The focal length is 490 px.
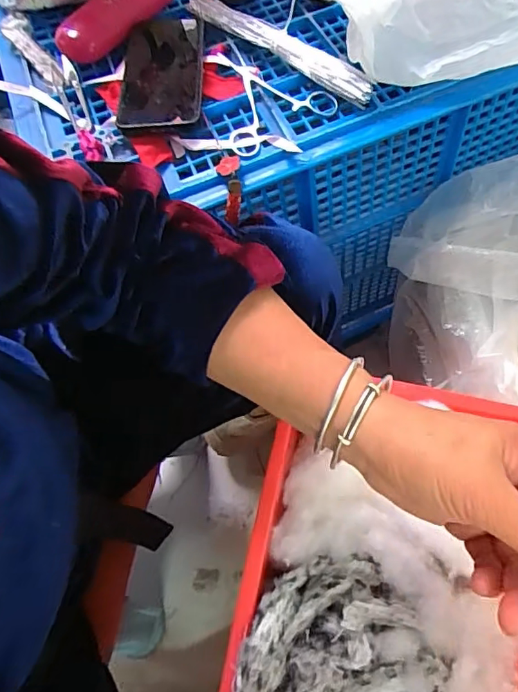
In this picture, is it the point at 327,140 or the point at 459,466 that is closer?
the point at 459,466

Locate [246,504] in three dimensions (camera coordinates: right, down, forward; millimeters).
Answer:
(-15, 250, 840)

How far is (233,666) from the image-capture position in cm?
38.3

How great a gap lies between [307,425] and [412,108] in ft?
1.078

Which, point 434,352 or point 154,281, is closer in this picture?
point 154,281

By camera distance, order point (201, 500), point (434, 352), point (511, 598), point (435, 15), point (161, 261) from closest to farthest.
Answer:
point (511, 598), point (161, 261), point (435, 15), point (434, 352), point (201, 500)

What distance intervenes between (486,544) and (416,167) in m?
0.397

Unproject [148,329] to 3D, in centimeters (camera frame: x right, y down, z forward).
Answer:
(-7.6, -1.5, 35.9)

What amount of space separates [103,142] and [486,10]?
37.6 cm

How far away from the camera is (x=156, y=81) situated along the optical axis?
62.6 centimetres

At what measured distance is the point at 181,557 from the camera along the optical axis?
0.835 metres

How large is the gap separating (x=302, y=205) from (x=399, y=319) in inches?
7.82

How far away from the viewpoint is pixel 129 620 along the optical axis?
0.700 m

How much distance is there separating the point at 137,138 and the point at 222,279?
0.217 m

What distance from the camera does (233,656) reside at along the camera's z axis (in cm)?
38.6

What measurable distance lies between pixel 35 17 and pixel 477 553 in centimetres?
65.2

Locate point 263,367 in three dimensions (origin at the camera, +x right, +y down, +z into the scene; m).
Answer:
(0.005, 0.011, 0.311)

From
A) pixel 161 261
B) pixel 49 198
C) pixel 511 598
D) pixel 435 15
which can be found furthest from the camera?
pixel 435 15

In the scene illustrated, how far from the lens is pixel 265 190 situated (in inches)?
18.23

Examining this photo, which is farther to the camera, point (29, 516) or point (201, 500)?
point (201, 500)

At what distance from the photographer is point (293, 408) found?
310mm

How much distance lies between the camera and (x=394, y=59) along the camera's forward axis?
1.367 ft

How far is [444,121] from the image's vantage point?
46.5 centimetres
